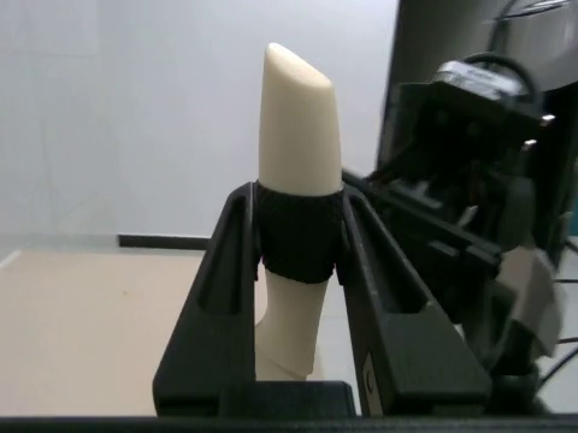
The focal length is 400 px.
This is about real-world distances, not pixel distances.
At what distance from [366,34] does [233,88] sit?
613mm

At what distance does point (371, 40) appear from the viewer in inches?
67.25

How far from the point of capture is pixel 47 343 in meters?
0.536

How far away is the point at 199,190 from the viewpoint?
1.761 metres

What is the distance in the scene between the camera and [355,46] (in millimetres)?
1706

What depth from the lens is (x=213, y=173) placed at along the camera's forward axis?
5.751 feet

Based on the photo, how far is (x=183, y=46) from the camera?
1.520 meters

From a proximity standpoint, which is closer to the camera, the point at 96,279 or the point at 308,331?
the point at 308,331

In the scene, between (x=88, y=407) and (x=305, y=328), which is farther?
(x=88, y=407)

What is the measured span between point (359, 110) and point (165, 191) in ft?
3.098

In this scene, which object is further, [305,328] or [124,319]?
[124,319]

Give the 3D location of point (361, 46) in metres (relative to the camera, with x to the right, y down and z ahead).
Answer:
(0.307, -0.728, 1.712)

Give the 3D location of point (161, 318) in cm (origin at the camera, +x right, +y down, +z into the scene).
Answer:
(-20.3, 16.2, 61.1)

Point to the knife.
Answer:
(300, 114)

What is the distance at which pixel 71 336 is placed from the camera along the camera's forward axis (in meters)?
0.556

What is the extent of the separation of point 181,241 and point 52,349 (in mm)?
1316

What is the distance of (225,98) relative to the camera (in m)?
1.640

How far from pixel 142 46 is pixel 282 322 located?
1606 mm
